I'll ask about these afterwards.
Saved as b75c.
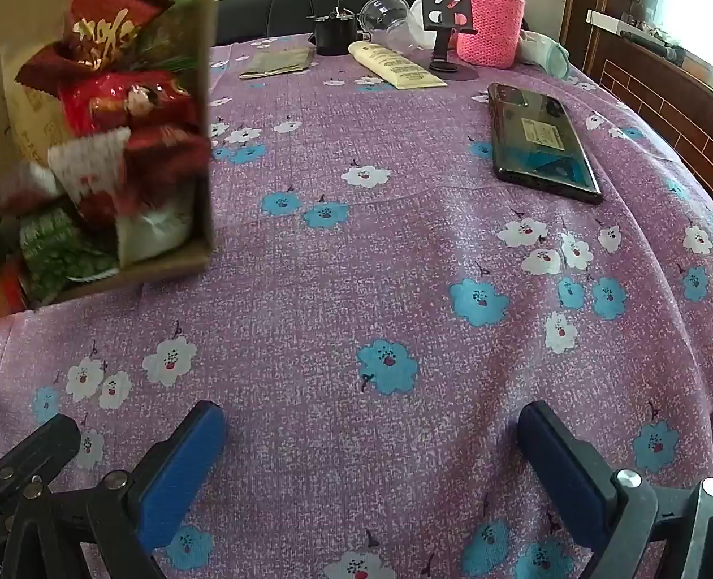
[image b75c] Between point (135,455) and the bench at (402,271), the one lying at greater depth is the bench at (402,271).
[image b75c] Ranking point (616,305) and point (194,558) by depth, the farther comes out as point (616,305).
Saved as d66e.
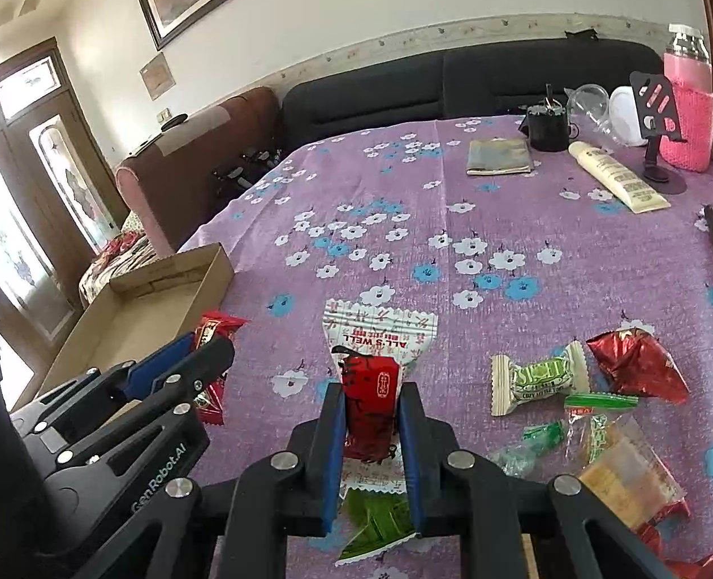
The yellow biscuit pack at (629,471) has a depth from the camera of 4 inches.
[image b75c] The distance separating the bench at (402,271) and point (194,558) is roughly 6 inches.
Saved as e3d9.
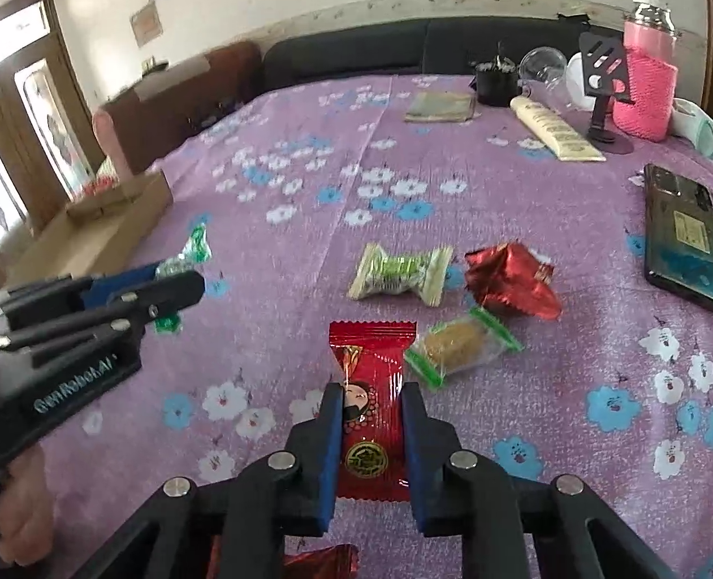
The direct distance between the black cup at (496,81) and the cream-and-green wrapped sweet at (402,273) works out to 14 inches.
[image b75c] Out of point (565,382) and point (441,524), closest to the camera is point (441,524).
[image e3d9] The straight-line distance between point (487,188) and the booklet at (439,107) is 8 inches.
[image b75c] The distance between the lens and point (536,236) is 6 inches.
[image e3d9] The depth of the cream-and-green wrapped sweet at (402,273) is 7 inches.
